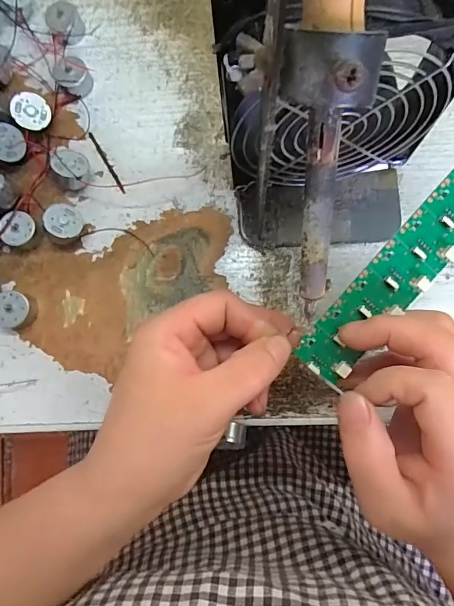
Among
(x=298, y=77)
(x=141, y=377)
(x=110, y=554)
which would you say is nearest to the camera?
(x=298, y=77)

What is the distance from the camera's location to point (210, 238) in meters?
0.284

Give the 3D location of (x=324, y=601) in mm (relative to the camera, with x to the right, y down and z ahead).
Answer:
(53, 161, 213)

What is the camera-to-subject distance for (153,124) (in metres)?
0.301

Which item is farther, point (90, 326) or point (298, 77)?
point (90, 326)

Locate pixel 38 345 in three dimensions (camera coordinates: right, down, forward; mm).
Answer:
(-124, 28, 278)

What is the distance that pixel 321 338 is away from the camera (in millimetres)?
210

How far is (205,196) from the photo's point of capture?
28.9 cm

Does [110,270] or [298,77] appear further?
[110,270]

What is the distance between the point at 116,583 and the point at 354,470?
15.3 centimetres

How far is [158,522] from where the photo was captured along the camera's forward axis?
357mm

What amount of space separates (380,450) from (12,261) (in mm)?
260

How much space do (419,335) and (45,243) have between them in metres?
0.244

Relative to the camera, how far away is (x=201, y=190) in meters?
0.290

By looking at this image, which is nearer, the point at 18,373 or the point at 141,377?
the point at 141,377

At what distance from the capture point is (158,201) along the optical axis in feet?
0.952

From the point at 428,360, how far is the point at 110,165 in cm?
24.2

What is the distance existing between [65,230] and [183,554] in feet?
0.816

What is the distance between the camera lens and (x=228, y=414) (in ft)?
0.591

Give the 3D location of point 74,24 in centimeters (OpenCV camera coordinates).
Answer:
(-11.0, -20.2, 30.9)

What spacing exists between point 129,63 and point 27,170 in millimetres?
108

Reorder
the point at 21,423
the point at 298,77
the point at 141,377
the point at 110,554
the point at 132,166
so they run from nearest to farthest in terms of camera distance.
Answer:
the point at 298,77 < the point at 141,377 < the point at 110,554 < the point at 21,423 < the point at 132,166

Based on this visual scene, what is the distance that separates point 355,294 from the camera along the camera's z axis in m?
0.205
